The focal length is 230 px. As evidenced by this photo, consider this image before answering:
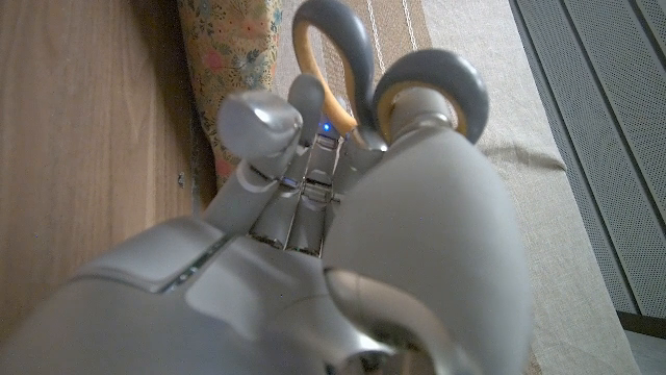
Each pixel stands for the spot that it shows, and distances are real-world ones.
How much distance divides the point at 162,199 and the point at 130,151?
0.171 ft

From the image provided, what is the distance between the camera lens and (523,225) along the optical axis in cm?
58.4

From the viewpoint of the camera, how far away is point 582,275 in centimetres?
56.6

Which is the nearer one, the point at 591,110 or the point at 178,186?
the point at 178,186

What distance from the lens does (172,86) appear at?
0.278 metres

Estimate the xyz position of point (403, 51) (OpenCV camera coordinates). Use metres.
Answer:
(0.190, -0.386, 0.672)

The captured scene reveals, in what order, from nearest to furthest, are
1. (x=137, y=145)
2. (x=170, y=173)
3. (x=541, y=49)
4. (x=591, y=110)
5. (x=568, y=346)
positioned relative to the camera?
(x=137, y=145)
(x=170, y=173)
(x=568, y=346)
(x=591, y=110)
(x=541, y=49)

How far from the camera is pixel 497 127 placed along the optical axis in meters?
0.625

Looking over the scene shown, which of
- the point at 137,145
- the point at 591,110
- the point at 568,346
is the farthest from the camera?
the point at 591,110

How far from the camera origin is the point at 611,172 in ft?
3.453

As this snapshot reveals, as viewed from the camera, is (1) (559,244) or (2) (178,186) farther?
(1) (559,244)

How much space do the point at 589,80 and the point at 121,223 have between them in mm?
1739

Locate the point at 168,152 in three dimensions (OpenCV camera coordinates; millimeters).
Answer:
(-186, -43, 254)

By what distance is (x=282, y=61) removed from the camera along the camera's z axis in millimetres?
653

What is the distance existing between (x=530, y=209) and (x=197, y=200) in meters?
0.738

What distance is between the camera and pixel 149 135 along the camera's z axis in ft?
0.749

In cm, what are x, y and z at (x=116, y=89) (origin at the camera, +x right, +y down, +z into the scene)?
(-18.7, -8.3, 19.5)

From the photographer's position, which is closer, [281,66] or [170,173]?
[170,173]

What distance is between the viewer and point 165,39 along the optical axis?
0.912 ft

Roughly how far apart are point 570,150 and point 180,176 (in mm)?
1654

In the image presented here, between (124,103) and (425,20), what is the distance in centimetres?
78.5

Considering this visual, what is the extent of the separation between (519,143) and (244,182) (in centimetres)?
74.8

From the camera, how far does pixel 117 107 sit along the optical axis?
0.637 ft
